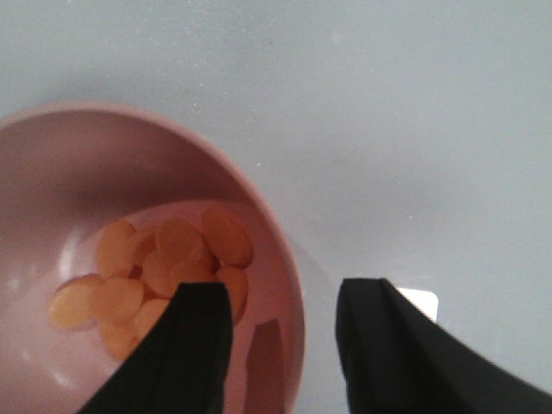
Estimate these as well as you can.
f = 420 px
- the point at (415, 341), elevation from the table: 10.5 cm
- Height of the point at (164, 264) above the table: 1.7 cm
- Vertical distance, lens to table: 18.8 cm
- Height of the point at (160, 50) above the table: 0.0 cm
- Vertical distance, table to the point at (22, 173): 3.3 cm
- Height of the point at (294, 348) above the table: 4.2 cm
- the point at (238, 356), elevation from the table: 2.0 cm
